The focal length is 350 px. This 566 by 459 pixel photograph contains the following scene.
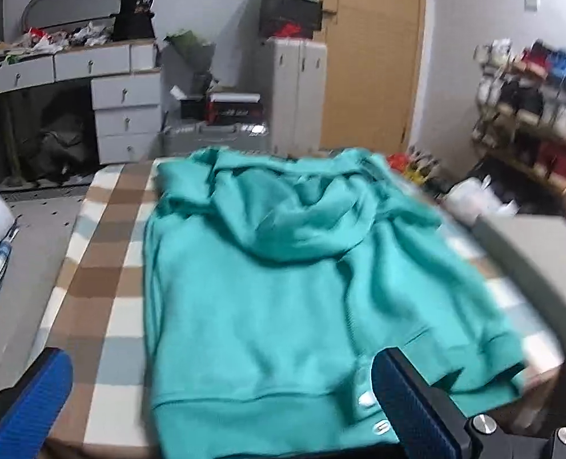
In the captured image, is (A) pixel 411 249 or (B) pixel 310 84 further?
(B) pixel 310 84

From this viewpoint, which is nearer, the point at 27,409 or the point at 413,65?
the point at 27,409

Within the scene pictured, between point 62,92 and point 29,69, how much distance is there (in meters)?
0.281

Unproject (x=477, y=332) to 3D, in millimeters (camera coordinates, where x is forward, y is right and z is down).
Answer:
(344, 227, 110)

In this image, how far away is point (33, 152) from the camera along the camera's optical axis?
153.4 cm

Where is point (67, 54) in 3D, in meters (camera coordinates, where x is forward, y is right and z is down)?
(1.264, -0.954, -0.855)

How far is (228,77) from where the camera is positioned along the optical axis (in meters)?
1.982

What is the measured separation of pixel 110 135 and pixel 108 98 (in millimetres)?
197

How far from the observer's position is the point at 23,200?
1380 millimetres

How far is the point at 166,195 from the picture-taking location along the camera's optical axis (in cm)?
46.0

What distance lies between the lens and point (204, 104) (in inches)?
57.24

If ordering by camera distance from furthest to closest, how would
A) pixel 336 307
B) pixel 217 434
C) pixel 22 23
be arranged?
pixel 22 23
pixel 336 307
pixel 217 434

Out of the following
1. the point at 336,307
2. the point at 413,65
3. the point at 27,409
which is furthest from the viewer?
the point at 413,65

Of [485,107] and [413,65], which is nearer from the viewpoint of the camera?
[485,107]

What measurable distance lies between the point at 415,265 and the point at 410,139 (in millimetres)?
2321

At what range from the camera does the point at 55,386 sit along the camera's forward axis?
0.259 feet

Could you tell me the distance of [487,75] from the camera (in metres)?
1.377

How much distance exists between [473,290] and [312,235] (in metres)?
0.213

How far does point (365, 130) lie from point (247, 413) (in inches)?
94.95

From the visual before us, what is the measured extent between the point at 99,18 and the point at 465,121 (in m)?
2.173

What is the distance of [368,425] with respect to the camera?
234 mm

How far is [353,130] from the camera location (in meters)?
2.380

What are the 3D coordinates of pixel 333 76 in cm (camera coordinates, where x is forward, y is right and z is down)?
(215.2, 36.1, -100.3)
